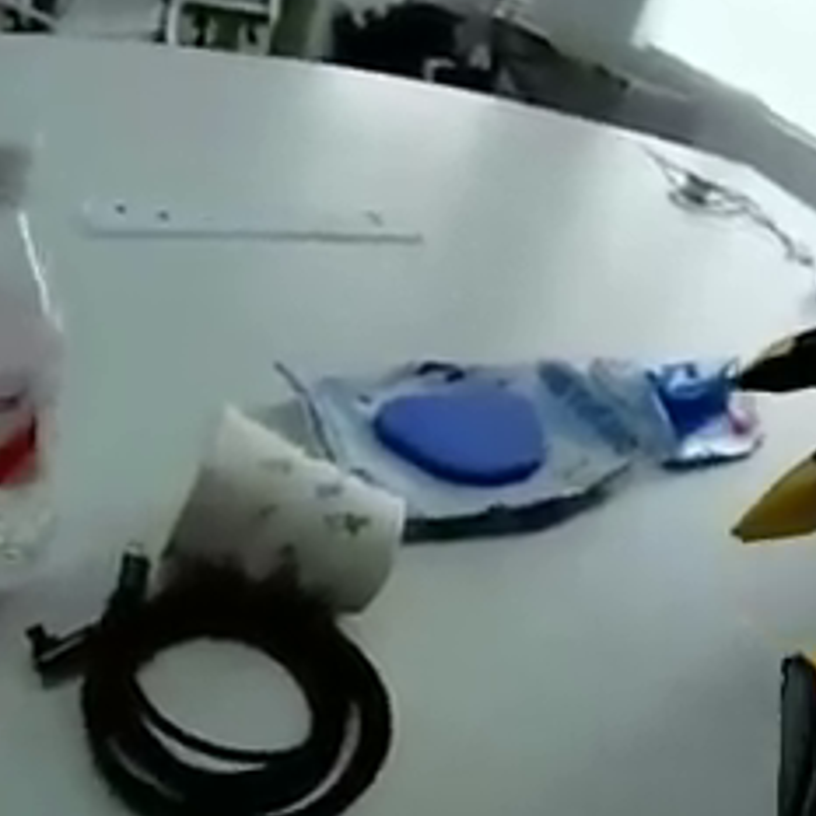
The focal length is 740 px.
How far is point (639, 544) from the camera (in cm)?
39.1
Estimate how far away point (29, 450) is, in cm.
22.5
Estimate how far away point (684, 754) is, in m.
0.275
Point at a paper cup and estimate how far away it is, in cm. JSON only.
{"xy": [271, 509], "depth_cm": 26.3}
